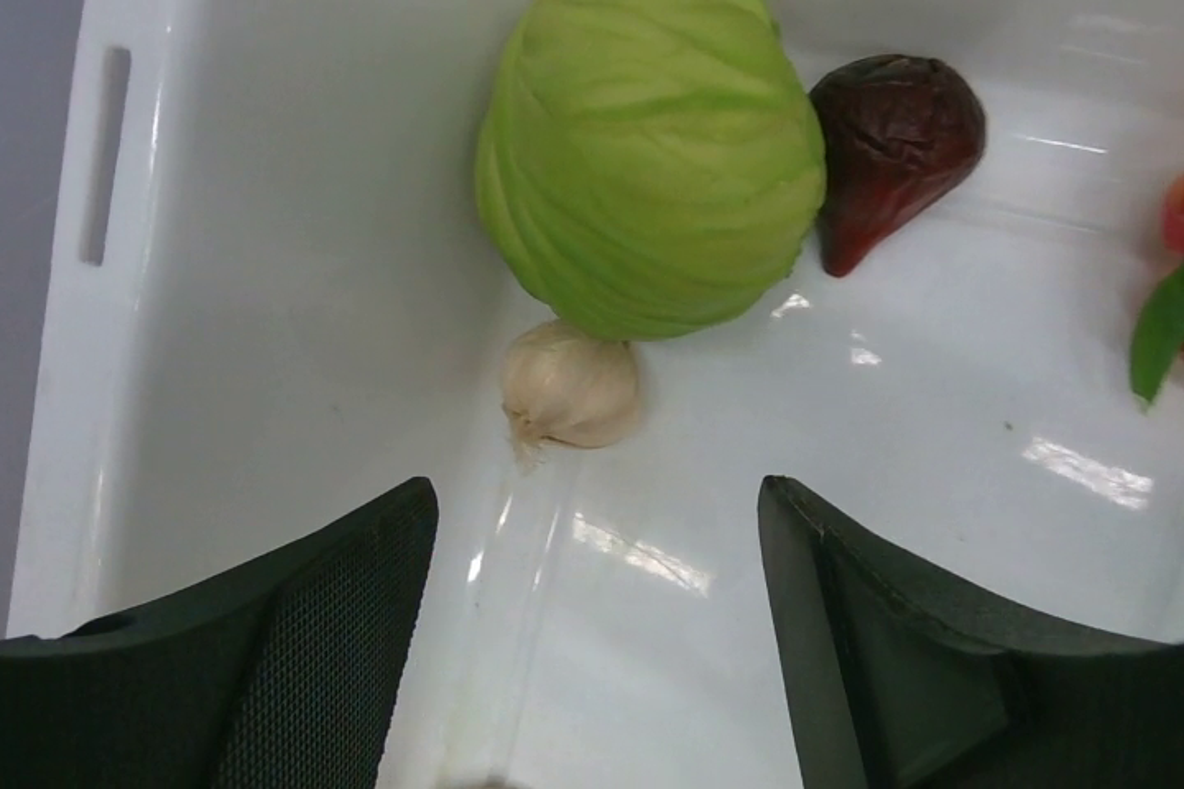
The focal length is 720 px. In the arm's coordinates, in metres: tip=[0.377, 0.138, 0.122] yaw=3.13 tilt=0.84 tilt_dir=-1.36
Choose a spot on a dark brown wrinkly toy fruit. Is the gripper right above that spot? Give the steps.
Dark brown wrinkly toy fruit: at (898, 107)
Spot straight below the gripper: (677, 438)
Gap right in the image ~ 0.065 m
Gap up in the image ~ 0.094 m
Image right, in the arm's axes = (cos(yaw), sin(yaw)) = (cos(3.13), sin(3.13)) = (-1.000, 0.012)
Image up, in the arm's axes = (-sin(yaw), cos(yaw)) = (-0.012, -1.000)
Move = gap right * image right + gap up * image up = 0.065 * (-1.000, 0.012) + 0.094 * (-0.012, -1.000) = (-0.066, -0.093) m
New position = tip + move = (0.377, 0.138) + (-0.066, -0.093) = (0.311, 0.045) m
Distance to move = sqrt((-0.066)**2 + (-0.093)**2) = 0.114 m
Lined up (within 0.02 m)? 0.114 >= 0.02, so no
